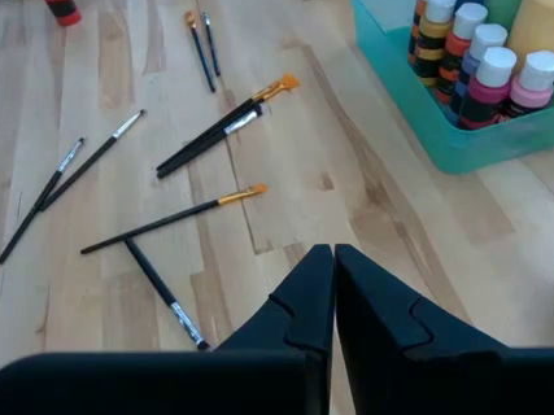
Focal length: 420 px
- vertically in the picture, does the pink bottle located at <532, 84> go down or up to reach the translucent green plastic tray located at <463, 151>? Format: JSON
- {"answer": "down"}
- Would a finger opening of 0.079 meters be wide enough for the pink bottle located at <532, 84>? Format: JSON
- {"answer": true}
